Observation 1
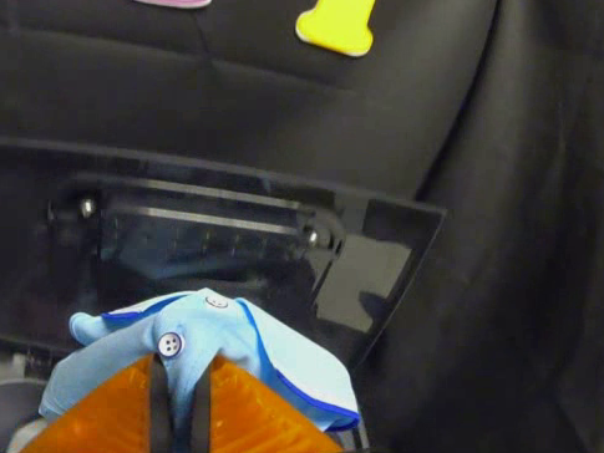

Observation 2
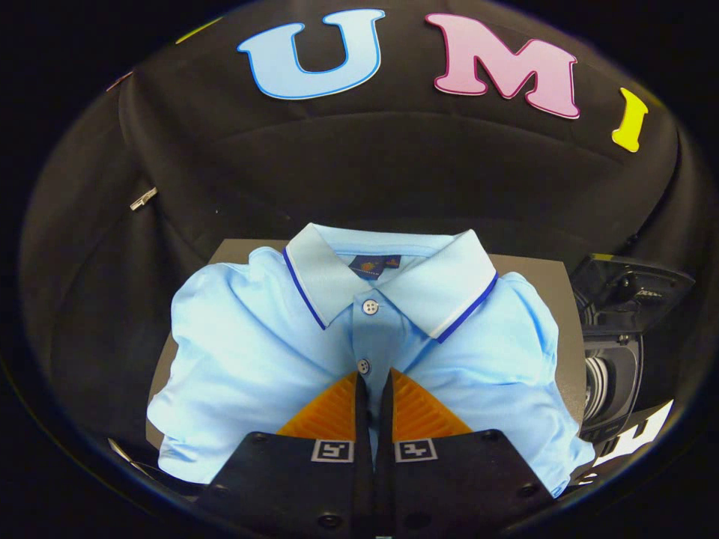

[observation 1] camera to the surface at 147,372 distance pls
~11.8cm

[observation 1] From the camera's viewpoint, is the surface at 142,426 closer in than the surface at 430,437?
yes

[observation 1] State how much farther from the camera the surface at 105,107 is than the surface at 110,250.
~33.1cm

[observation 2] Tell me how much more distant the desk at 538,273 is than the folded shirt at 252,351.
~3.8cm

